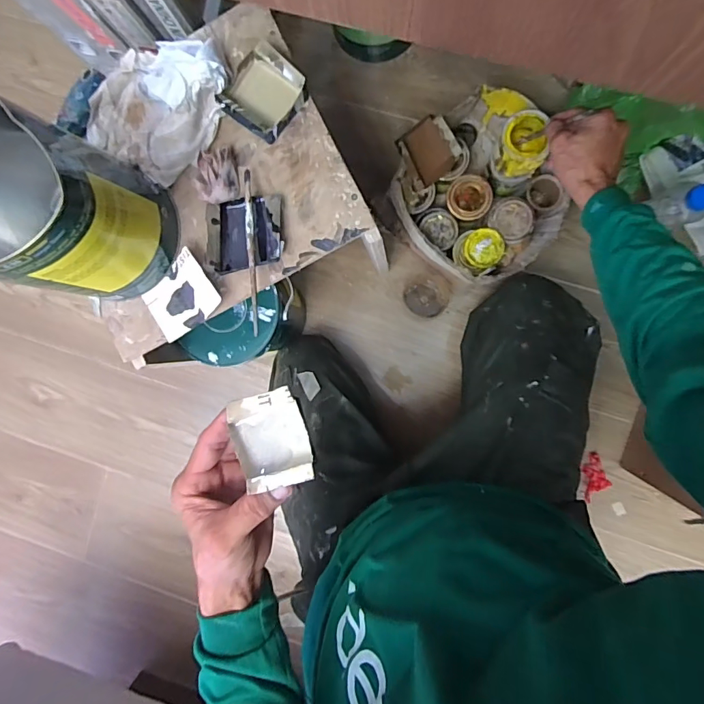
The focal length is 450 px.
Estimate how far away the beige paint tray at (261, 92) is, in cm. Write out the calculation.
Endpoints: (289, 60), (240, 124)
Actual size ≈ 9.3 cm
Size in the image = √((289 - 240)² + (124 - 60)²) = 81 px
Depth = focal length · actual size / size in the image = 450 · 9.3 / 81 = 51.7 cm
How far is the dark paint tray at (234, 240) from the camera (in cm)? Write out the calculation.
Endpoints: (242, 198), (242, 270)
Actual size ≈ 8.5 cm
Size in the image = 270 - 198 = 72 px
Depth = focal length · actual size / size in the image = 450 · 8.5 / 72 = 53.1 cm
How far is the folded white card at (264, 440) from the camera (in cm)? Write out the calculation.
Endpoints: (256, 395), (285, 487)
Actual size ≈ 6.8 cm
Size in the image = √((285 - 256)² + (487 - 395)²) = 96 px
Depth = focal length · actual size / size in the image = 450 · 6.8 / 96 = 31.9 cm
